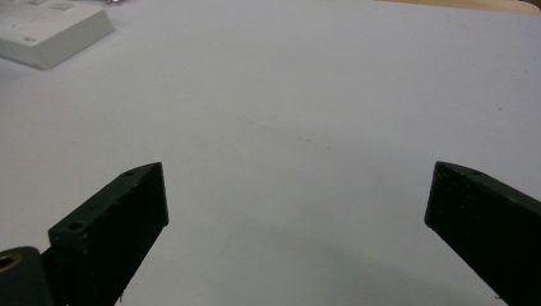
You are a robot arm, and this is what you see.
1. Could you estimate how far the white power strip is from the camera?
10.2 in
